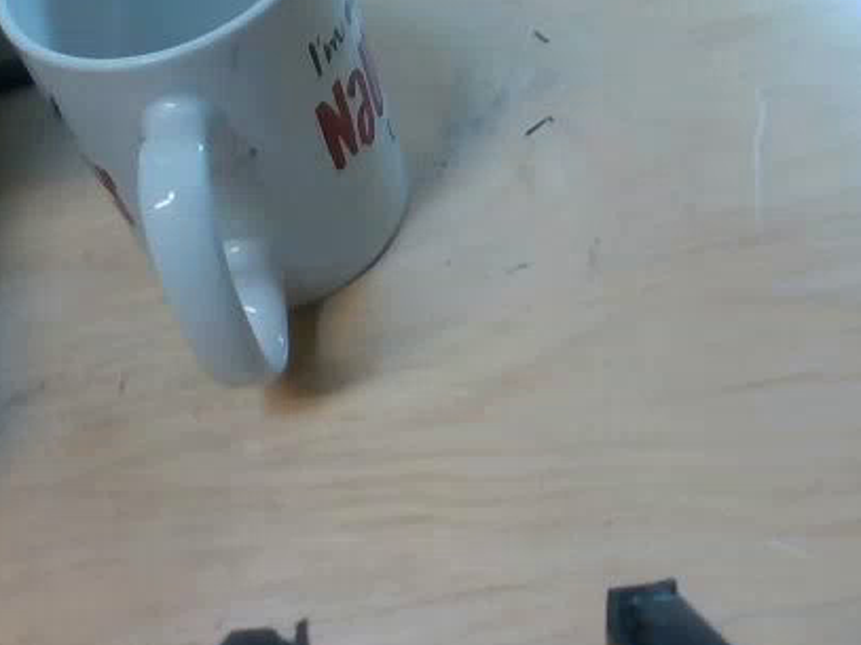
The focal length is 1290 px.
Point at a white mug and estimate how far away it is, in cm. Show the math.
Position in the image: (216, 94)
Edges: (98, 170), (358, 15)
Size in the image = sqrt((358 - 98)^2 + (170 - 15)^2) = 303 px
Real size ≈ 7.2 cm
Depth = focal length * real size / size in the image = 1290 * 7.2 / 303 = 30.7 cm
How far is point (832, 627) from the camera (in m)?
0.272
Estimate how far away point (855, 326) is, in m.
0.309
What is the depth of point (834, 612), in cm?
27.4
